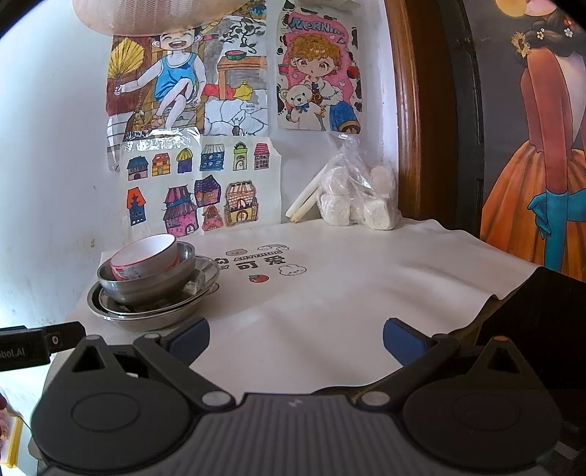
what depth is point (x=424, y=116) at
(Unit: inches) Answer: Depth: 24.1 in.
Distance of point (x=424, y=116) relative to the point at (x=330, y=300), in inches? Answer: My estimate is 23.9 in.
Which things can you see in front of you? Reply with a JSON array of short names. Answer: ["table with a white top", "stacked metal bowls", "white and red bowl", "clear plastic bag with white items", "cartoon posters", "pictures of small houses", "painting of a figure in an orange skirt", "black gripper fingers"]
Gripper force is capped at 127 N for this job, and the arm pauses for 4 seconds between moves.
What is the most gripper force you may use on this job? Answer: The gripper force is capped at 127 N.
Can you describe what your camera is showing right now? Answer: A white-topped table holds a stack of bowls and a clear plastic bag by a wall of colourful cartoon pictures, with black gripper parts in the foreground.
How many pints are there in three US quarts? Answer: Six pints
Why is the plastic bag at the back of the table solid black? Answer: It isn't black; it's clear.
